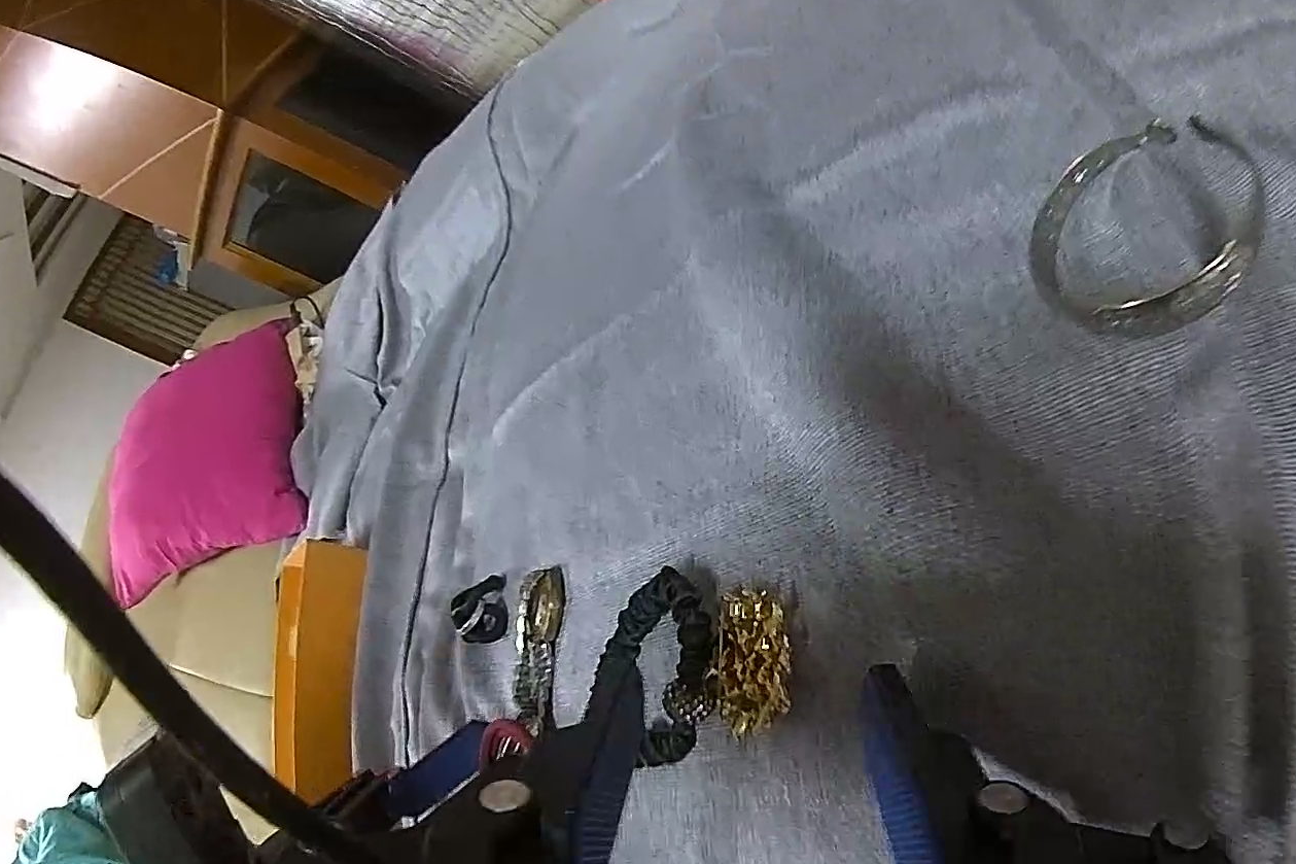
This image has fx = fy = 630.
Would turning the camera left swing it toward or away from the pink cushion at [202, 484]? Answer: Toward
After mirroring the image top-to-bottom, is the pink cushion at [202, 484] on the left or right side? Answer: Left
